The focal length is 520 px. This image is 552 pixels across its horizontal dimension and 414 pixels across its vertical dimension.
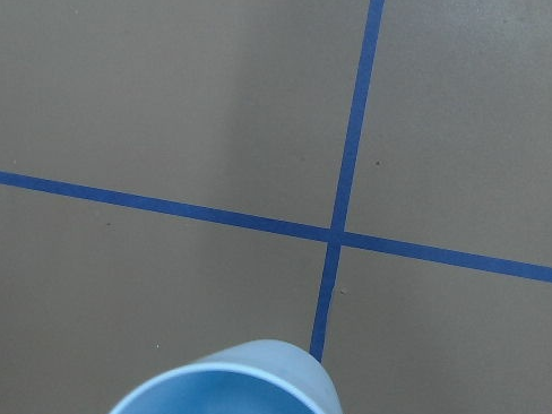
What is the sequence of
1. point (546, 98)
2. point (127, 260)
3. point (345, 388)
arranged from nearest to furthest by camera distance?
point (546, 98) → point (345, 388) → point (127, 260)

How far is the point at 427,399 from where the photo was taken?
36.3 cm

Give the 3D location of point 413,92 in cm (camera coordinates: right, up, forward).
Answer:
(9.7, 8.1, 36.2)

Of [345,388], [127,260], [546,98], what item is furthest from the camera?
[127,260]

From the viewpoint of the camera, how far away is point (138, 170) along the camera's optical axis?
0.406 meters

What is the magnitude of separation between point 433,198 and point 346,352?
0.126 m

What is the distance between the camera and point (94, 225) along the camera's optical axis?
0.415 m

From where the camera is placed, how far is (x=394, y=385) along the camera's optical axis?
0.368 m

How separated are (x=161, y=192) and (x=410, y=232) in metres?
0.188

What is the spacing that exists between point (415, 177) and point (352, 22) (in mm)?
120

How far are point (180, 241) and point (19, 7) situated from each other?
0.231m

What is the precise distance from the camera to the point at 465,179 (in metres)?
0.355

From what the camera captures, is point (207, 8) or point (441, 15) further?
point (207, 8)

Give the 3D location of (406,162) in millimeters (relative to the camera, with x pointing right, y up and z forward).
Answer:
(92, 32, 364)

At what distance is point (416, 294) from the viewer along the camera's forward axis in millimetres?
364

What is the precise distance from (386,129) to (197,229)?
158 millimetres

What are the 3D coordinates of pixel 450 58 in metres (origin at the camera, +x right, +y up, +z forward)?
(0.122, 0.104, 0.356)

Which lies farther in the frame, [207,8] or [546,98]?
[207,8]

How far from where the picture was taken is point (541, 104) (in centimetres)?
34.3

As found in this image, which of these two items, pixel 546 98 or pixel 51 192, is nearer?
pixel 546 98

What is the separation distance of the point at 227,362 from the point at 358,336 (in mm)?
196

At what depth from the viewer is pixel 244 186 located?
0.389 metres

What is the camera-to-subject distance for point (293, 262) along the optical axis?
0.382 meters
